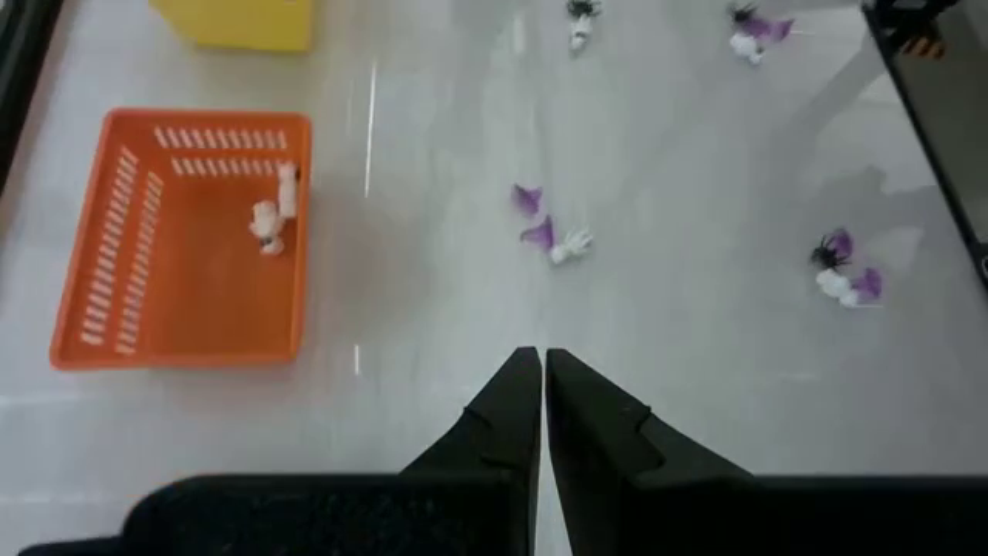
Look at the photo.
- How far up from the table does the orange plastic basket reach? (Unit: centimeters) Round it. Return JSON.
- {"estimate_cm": 6}
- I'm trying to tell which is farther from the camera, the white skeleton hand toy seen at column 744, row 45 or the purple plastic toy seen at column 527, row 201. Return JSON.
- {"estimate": "white skeleton hand toy"}
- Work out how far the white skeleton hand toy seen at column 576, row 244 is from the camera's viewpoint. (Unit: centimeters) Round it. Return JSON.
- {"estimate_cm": 36}
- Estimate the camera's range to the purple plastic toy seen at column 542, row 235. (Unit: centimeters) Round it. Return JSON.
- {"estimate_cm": 36}
